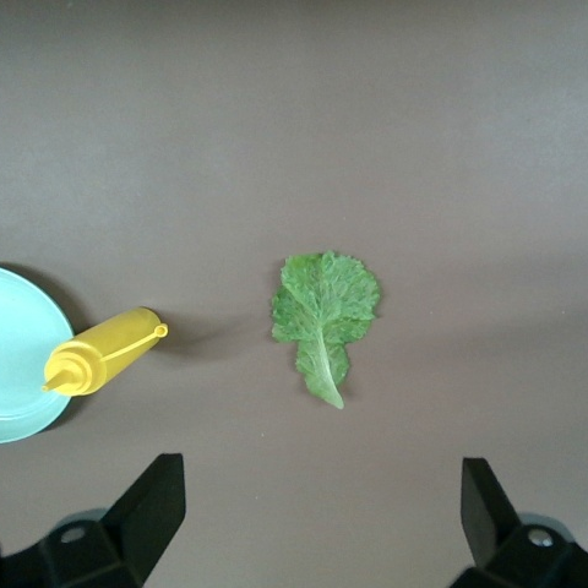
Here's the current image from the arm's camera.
Operator: What would it take, sideways and vertically, for the arm to point at the leaf? Answer in a sentence.
Robot: That's 2.3 centimeters left and 1.1 centimeters up.
Operator: Along the gripper's forward direction, how far do the fingertips have left to the leaf? Tell me briefly.
Robot: Roughly 35.4 centimeters ahead of the tips.
